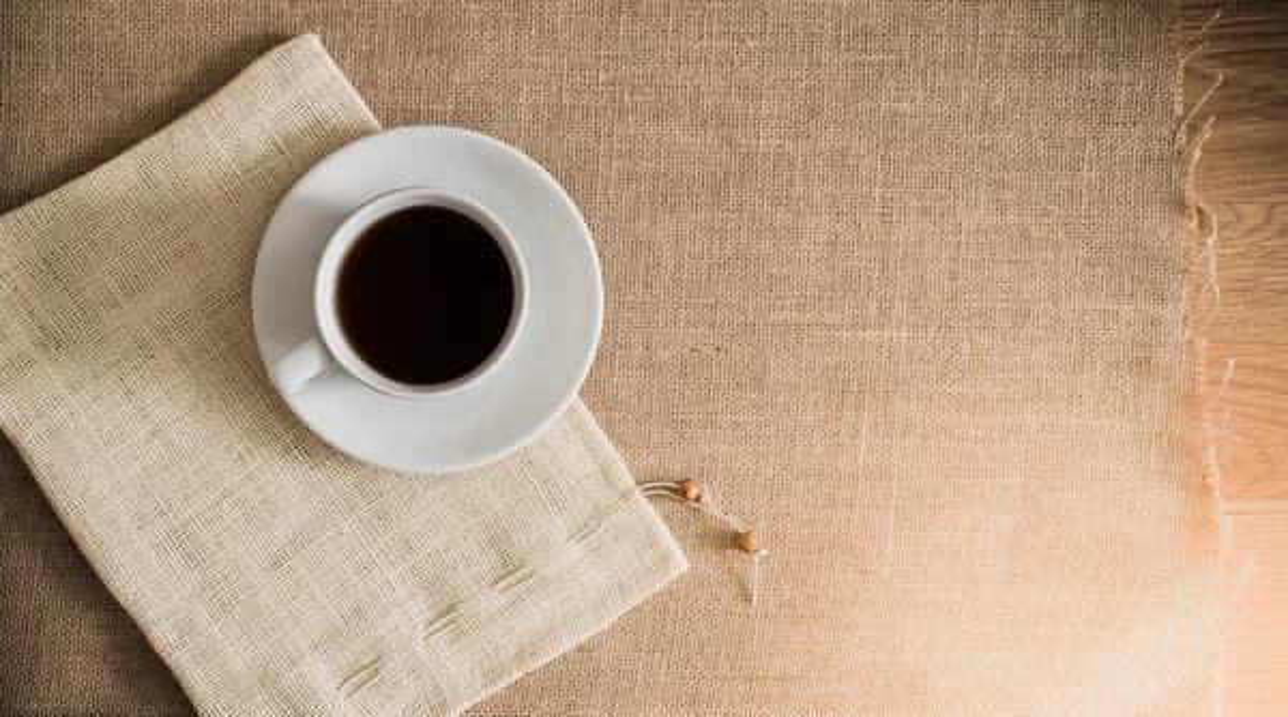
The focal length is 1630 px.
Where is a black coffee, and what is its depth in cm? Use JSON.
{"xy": [426, 295], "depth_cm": 68.8}
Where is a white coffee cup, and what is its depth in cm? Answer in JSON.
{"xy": [327, 316], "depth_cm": 67.1}
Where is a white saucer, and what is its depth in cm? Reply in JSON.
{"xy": [537, 338], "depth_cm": 70.7}
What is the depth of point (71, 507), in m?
0.717
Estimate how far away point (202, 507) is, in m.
0.725
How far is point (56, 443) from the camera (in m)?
0.717
